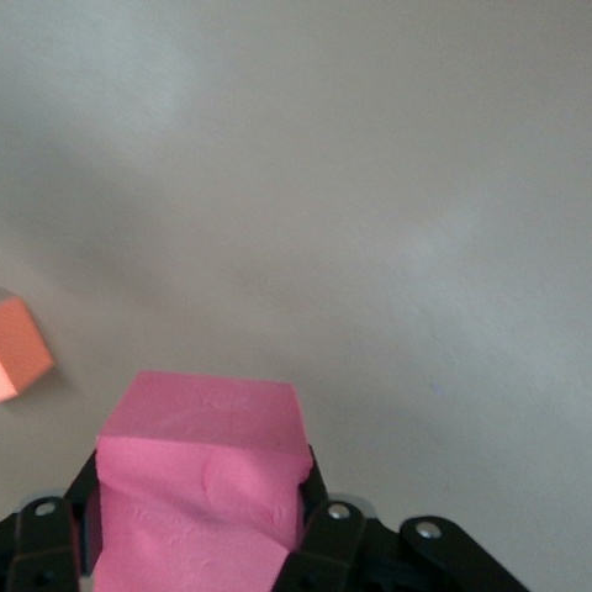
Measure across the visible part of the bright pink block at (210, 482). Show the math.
Physical span ≈ 5.3 cm
Opposite edges: (100, 481), (297, 483)
Span in pixels = sqrt((297 - 100)^2 + (483 - 481)^2) = 197 px
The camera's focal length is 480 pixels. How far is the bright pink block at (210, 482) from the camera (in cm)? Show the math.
Distance = focal length * physical span / span in pixels = 480 * 5.3 / 197 = 12.9 cm
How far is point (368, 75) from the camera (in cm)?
32.5
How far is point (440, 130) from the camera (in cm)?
33.2
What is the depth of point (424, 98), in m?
0.327
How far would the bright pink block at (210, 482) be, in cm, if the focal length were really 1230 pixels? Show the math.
Distance = focal length * physical span / span in pixels = 1230 * 5.3 / 197 = 33.1 cm
